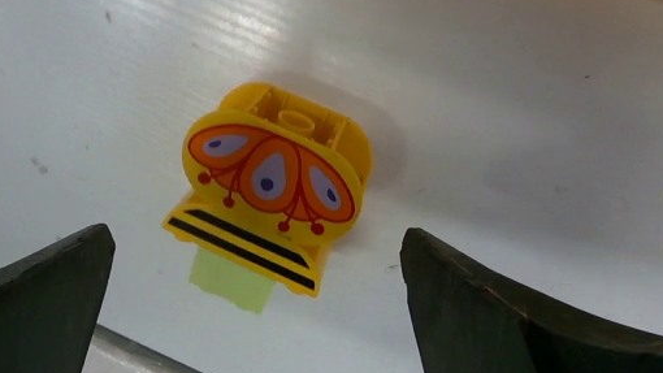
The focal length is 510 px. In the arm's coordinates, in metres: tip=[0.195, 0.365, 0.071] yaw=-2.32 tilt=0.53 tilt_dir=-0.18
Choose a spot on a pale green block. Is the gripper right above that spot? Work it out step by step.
Pale green block: pixel (220, 277)
Spot straight below the gripper: (281, 201)
Offset right in the image ≈ -0.026 m
Offset up in the image ≈ -0.038 m
Image right, in the arm's axes = (cos(yaw), sin(yaw)) = (cos(-2.32), sin(-2.32)) = (-0.681, -0.732)
Image up, in the arm's axes = (-sin(yaw), cos(yaw)) = (0.732, -0.681)
Move = offset right * image right + offset up * image up = -0.026 * (-0.681, -0.732) + (-0.038) * (0.732, -0.681) = (-0.010, 0.045) m
Target = tip + move = (0.195, 0.365) + (-0.010, 0.045) = (0.185, 0.410) m
Distance to move = sqrt((-0.010)^2 + 0.045^2) = 0.046 m
Lined up (within 0.02 m)? 0.046 >= 0.02, so no
